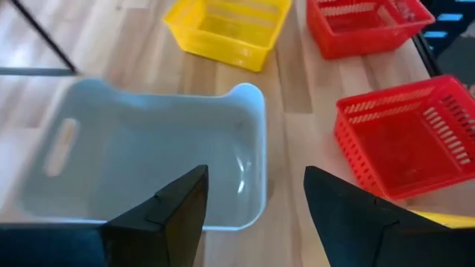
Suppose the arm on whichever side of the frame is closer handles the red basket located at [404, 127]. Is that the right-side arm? yes
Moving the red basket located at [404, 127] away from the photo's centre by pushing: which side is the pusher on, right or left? left
